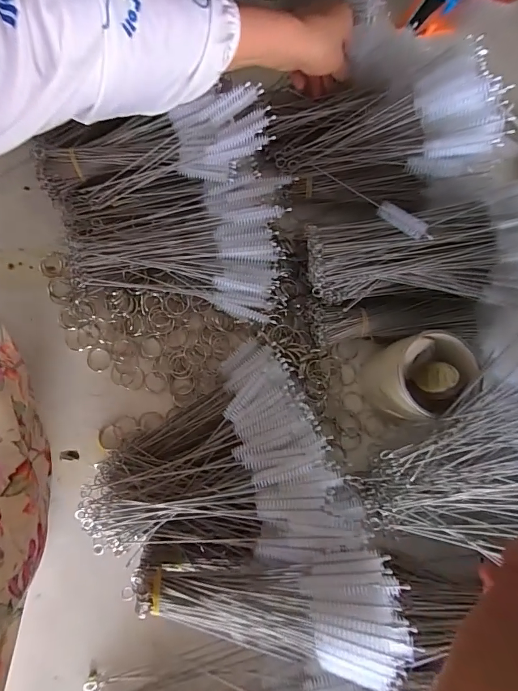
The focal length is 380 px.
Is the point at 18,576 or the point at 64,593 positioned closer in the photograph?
the point at 18,576

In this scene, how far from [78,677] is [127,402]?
24.4 cm

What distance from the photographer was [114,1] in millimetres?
242

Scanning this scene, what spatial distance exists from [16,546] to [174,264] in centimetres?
27.1

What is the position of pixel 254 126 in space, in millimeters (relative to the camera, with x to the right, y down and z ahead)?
(-7, -212, 363)

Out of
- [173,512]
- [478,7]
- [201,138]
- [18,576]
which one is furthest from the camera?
[478,7]

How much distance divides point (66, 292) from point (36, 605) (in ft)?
0.972

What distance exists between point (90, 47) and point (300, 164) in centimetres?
24.7

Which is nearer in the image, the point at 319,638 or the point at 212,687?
the point at 319,638

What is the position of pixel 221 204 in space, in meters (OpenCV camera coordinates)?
(-0.042, -0.148, 0.392)

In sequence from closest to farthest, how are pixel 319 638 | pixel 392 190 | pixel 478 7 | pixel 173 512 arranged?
pixel 319 638 → pixel 173 512 → pixel 392 190 → pixel 478 7

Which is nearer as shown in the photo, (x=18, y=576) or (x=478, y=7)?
(x=18, y=576)

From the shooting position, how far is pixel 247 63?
34.7 centimetres

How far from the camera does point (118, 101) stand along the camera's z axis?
0.298m

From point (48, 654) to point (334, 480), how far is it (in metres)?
0.302

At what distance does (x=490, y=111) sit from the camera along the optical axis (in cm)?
36.0

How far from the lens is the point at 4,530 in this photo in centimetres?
22.8

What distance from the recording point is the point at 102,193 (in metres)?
0.386

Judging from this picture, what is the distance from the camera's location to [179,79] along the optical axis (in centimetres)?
31.2

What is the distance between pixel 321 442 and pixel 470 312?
8.12 inches

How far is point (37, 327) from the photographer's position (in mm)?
377

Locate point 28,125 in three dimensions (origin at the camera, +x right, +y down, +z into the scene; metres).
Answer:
(-0.161, -0.153, 0.245)

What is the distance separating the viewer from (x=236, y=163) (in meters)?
0.390
